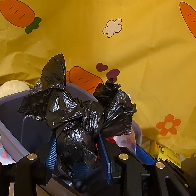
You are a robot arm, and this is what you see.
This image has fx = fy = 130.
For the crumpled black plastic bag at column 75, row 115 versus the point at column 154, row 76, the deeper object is the point at column 154, row 76.
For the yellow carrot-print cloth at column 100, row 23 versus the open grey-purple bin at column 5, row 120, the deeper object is the yellow carrot-print cloth.
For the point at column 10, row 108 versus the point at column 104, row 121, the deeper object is the point at column 10, row 108.
